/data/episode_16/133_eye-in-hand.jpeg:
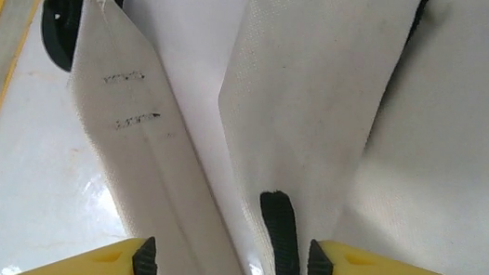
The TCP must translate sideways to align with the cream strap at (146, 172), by 0.032 m to the left.
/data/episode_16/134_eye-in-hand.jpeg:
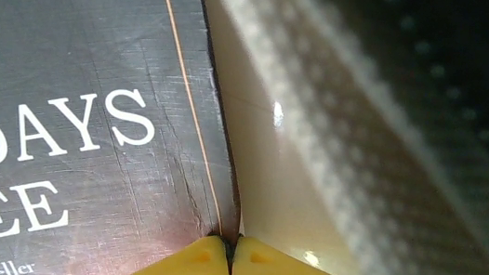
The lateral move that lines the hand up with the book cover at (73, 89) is 0.036 m to the left.
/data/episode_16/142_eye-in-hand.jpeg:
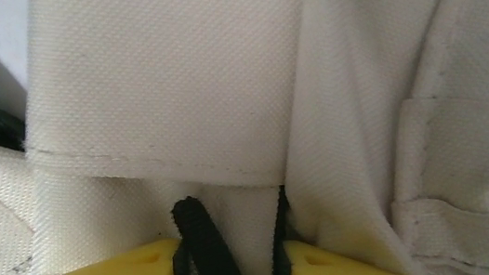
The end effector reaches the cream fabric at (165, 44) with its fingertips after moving 0.013 m to the left, 0.055 m up and 0.000 m forward.
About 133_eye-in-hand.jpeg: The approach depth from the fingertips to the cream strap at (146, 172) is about 0.044 m.
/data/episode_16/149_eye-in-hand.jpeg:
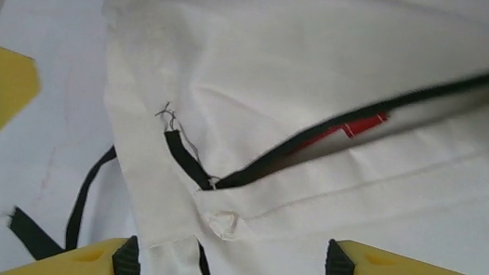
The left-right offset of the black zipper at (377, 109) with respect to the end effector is 0.072 m to the right.
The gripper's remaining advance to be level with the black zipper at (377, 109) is 0.097 m.
